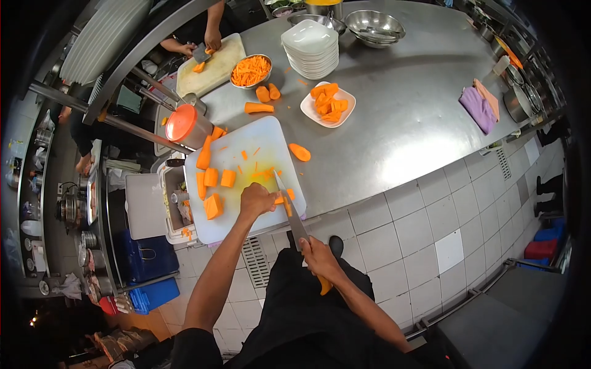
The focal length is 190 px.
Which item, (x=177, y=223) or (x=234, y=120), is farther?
(x=177, y=223)

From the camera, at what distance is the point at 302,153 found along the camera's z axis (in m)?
0.57

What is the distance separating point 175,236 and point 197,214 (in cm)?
42.7

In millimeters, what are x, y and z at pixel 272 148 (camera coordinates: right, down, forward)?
(-53, -131, 568)

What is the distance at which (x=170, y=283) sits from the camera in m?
1.52

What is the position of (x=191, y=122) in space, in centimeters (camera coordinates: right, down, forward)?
(-31.8, -22.3, 52.6)

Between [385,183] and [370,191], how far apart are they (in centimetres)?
5.7

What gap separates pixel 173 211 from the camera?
980mm

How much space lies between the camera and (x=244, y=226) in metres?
0.39

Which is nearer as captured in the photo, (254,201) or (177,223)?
(254,201)

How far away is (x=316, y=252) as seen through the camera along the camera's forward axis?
435 millimetres

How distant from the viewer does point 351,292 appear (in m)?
0.35

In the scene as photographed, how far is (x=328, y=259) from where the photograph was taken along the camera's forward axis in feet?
1.38

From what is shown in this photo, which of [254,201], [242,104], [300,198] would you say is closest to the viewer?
[254,201]

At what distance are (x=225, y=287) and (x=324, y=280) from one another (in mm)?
241

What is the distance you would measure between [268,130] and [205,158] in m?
0.23

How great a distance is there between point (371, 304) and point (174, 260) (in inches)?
75.60

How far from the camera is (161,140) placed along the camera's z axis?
56.0cm

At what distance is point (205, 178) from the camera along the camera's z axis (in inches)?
22.59

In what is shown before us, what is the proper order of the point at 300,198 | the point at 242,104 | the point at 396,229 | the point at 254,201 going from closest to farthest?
1. the point at 254,201
2. the point at 300,198
3. the point at 242,104
4. the point at 396,229

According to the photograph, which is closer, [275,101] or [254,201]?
[254,201]

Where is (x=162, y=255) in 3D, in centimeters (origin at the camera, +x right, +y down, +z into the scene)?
(-119.7, 60.6, 141.5)

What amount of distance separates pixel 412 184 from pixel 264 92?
121.2cm
